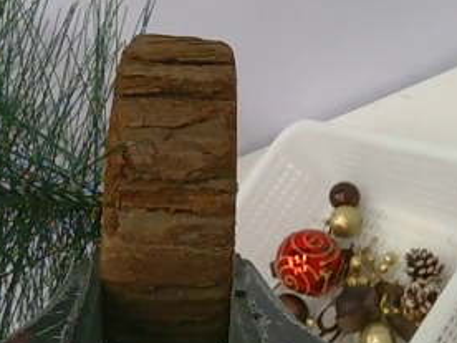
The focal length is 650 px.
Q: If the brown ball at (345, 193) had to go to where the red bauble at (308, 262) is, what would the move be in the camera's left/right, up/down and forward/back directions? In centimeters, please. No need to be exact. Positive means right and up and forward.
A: -6, -8, -7
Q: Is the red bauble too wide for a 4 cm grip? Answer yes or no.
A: Yes
